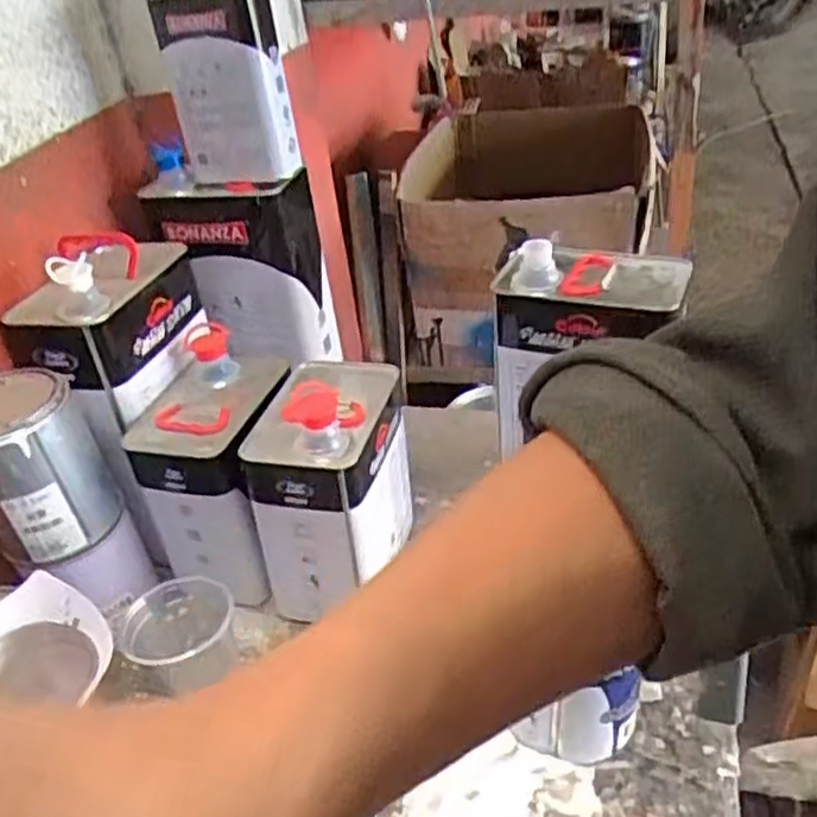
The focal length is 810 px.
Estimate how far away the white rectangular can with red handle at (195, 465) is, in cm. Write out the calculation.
Opposite edges: (211, 322), (190, 576)
True size ≈ 25.3 cm
Apparent size = sqrt((211 - 190)^2 + (576 - 322)^2) = 255 px
Distance from the camera = focal length * true size / apparent size = 810 * 25.3 / 255 = 80.4 cm
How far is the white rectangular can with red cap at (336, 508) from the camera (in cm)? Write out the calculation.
Opposite edges: (308, 361), (336, 604)
True size ≈ 22.9 cm
Apparent size = sqrt((336 - 308)^2 + (604 - 361)^2) = 245 px
Distance from the camera = focal length * true size / apparent size = 810 * 22.9 / 245 = 75.7 cm
